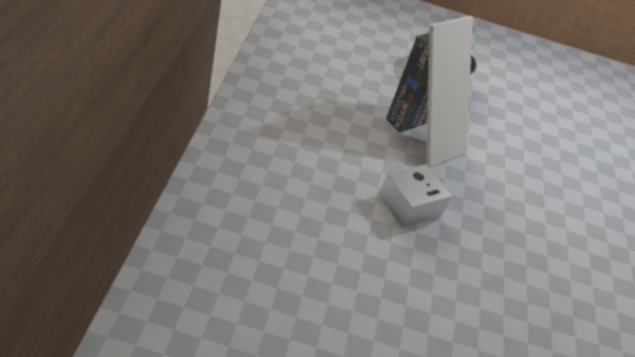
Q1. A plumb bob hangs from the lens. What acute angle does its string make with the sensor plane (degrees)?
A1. Approximately 44 degrees

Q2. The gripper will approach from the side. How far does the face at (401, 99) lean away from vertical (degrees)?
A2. Approximately 0 degrees

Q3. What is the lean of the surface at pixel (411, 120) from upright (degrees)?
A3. Approximately 0 degrees

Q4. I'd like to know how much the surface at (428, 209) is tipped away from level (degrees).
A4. Approximately 90 degrees

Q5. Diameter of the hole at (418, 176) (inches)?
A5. Approximately 0.8 in

